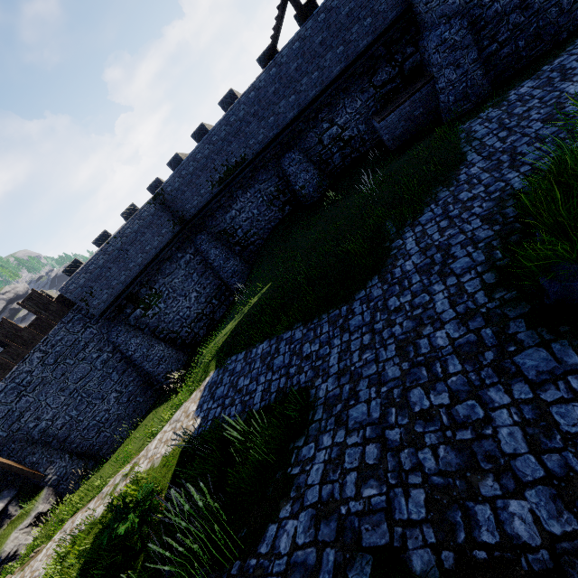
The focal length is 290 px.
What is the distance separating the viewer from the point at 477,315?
17.0ft

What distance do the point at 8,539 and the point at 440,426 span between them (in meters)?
22.6

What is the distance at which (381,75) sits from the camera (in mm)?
14727

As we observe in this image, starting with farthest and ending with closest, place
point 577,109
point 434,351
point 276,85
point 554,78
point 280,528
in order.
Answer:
point 276,85 > point 554,78 > point 577,109 > point 434,351 > point 280,528

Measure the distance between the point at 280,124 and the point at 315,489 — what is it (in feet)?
55.0

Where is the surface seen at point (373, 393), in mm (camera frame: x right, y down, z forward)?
(1569, 1939, 5371)

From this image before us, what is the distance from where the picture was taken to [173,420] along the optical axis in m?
11.2

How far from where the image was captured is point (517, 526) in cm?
301

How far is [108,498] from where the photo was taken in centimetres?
1048

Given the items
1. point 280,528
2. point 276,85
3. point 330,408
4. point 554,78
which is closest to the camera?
point 280,528

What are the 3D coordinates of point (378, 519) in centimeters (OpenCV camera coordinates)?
(112, 288, 361)

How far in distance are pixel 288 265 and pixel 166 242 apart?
33.7 feet

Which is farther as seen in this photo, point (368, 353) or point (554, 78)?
point (554, 78)

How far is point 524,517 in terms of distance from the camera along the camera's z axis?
3.05 meters

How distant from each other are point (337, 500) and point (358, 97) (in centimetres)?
1760

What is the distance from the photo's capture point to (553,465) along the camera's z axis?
325cm

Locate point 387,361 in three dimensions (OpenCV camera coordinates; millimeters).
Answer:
(1982, 1457, 5793)

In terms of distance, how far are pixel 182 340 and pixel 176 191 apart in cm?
1038

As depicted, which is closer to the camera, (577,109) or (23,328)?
(577,109)

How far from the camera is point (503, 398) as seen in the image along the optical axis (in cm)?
399

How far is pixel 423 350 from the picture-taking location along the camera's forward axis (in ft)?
17.7

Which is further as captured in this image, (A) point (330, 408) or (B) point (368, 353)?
(B) point (368, 353)

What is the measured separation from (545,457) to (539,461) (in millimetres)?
82
